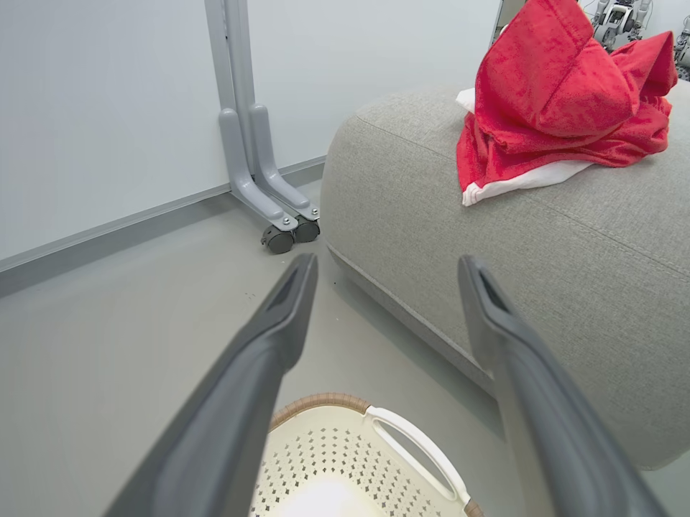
Prompt: Which one is more distant from the lens: point (14, 87) or point (496, 77)?
Response: point (14, 87)

Prompt: Which one is more distant from the lens: point (70, 317) or point (598, 434)?
Response: point (70, 317)

Prompt: Which one is more distant from the lens: point (34, 101) or point (606, 394)?
Response: point (34, 101)

Prompt: What's the distance between point (598, 434) and point (70, 317) in centimeters? Round it. Just the number.
Response: 72

